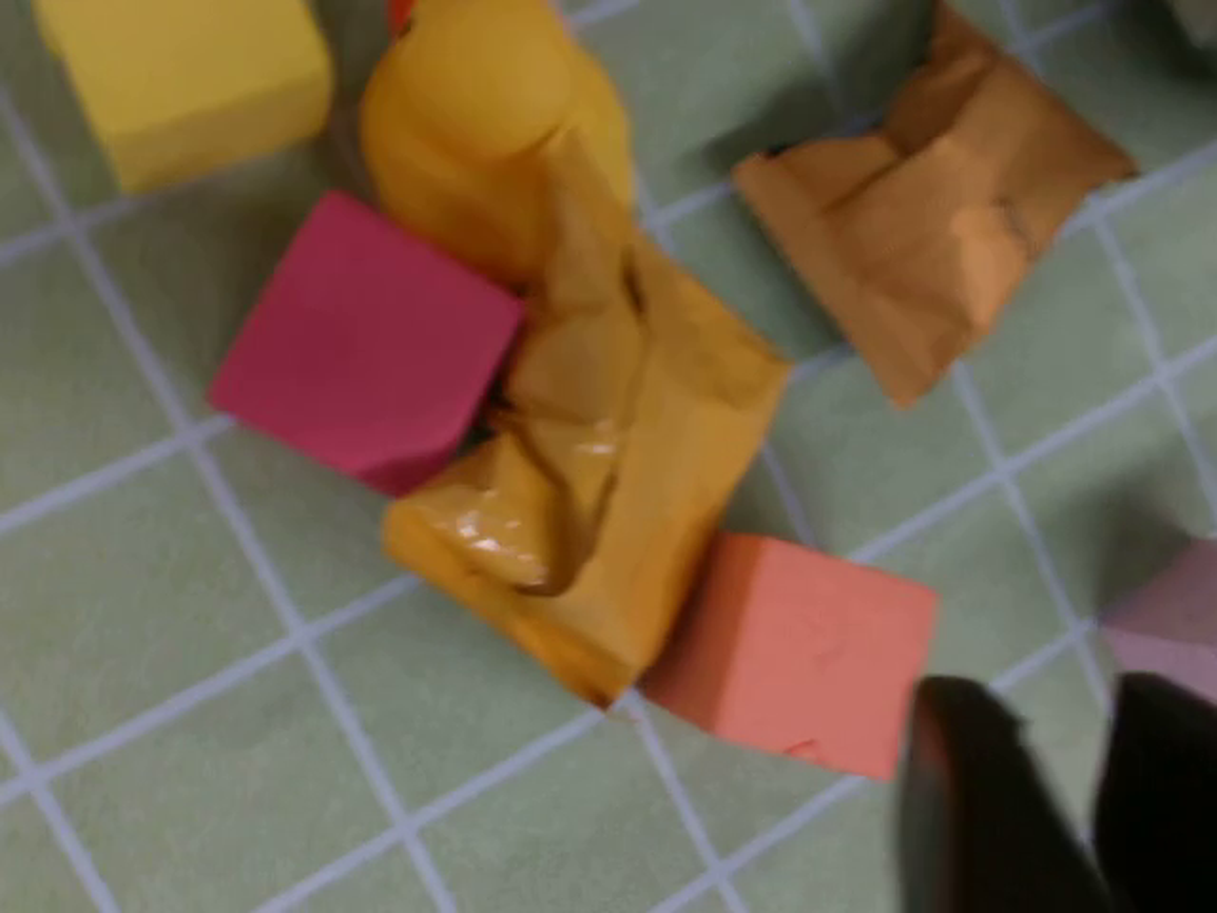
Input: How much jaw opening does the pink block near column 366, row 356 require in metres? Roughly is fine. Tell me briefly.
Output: Approximately 0.04 m.
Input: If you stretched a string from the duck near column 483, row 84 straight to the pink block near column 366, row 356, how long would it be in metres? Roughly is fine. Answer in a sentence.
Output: That's roughly 0.05 m.
